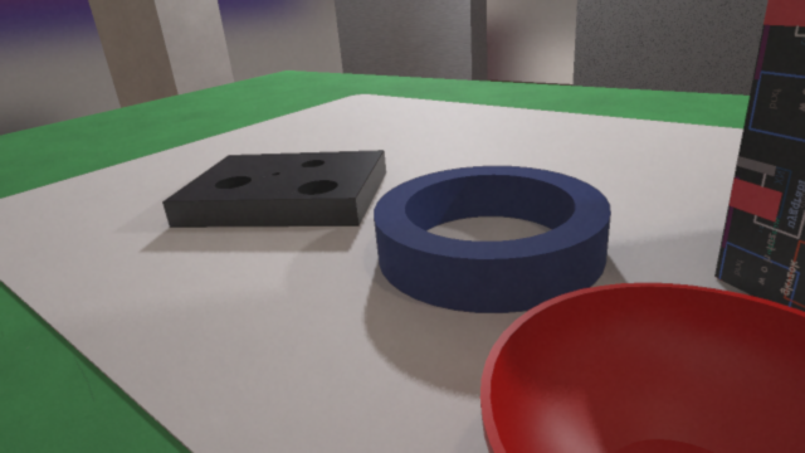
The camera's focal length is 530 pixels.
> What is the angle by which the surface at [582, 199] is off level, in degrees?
1
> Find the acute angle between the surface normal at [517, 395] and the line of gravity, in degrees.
56
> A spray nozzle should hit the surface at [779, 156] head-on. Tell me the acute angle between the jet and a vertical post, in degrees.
90
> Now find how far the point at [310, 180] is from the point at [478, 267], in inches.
6
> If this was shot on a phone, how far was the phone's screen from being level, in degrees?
65
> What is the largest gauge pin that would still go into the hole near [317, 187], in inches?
1
